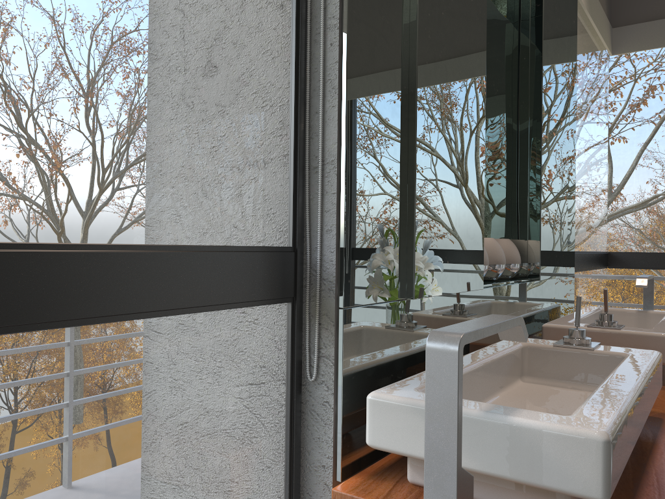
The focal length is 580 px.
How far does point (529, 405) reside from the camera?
1.17 m

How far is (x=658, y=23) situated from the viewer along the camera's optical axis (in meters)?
3.10

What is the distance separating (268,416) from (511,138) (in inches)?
133

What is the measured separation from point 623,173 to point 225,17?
3.93m

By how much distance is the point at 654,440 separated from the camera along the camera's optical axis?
3.77 feet

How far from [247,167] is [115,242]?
2.47 metres

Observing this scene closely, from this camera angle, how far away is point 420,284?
115cm

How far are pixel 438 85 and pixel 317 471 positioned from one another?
0.80 m

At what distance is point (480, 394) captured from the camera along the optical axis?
1153mm

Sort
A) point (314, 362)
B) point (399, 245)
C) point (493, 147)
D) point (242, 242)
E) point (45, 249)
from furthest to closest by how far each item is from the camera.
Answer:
point (242, 242) → point (493, 147) → point (399, 245) → point (314, 362) → point (45, 249)

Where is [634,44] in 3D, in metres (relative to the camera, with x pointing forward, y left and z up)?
(3.16, -1.66, 1.09)

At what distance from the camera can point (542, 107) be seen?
1911 millimetres

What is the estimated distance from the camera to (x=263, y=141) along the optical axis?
520cm

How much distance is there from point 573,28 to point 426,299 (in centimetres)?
172

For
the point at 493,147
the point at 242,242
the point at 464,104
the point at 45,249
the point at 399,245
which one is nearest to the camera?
the point at 45,249

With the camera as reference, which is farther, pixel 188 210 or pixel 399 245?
pixel 188 210

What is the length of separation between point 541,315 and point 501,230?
1.07 ft

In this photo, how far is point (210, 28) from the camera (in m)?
5.09

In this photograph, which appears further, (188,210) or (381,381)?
(188,210)

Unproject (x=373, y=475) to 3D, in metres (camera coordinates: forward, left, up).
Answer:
(0.95, -0.07, -0.38)

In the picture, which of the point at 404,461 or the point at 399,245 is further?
the point at 399,245

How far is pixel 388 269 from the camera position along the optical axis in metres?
1.08

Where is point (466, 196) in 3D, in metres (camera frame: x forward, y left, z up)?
(1.35, -0.32, 0.11)
